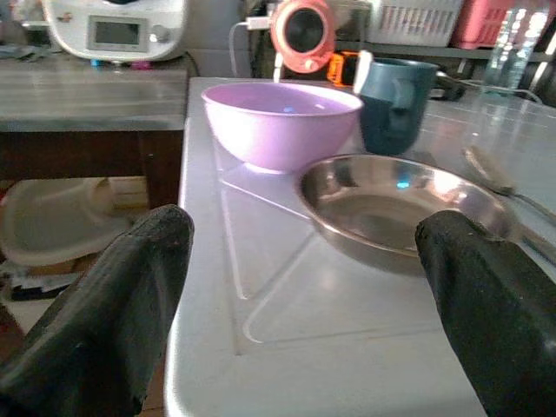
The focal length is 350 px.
The distance from the camera to the spot at 200,182 comes out to 11.6in.
The distance from the camera to the spot at 365,72 comes out to 13.9in.
The range from the camera to the spot at 463,276 is 3.0in.
Measured from the camera, the spot at 249,305 sits behind the spot at 152,331 by 4.0in.
Depth comparison of the spot at 155,279 and the spot at 129,162: the farther is the spot at 129,162.
